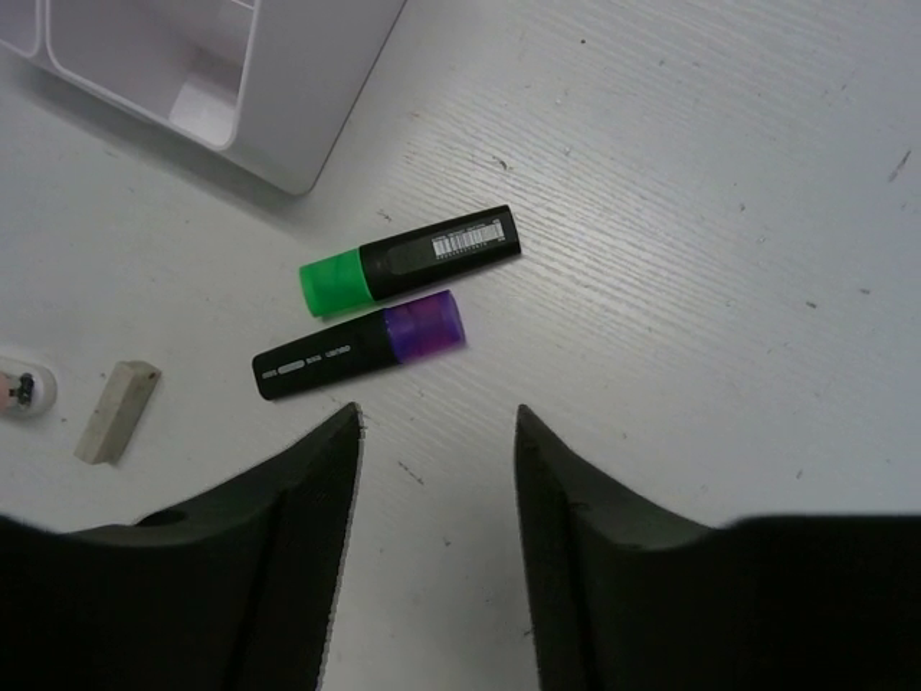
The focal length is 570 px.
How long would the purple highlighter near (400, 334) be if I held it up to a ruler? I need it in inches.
4.1 in

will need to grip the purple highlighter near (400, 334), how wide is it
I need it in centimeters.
2.5 cm

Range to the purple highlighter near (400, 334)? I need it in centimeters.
25.9 cm

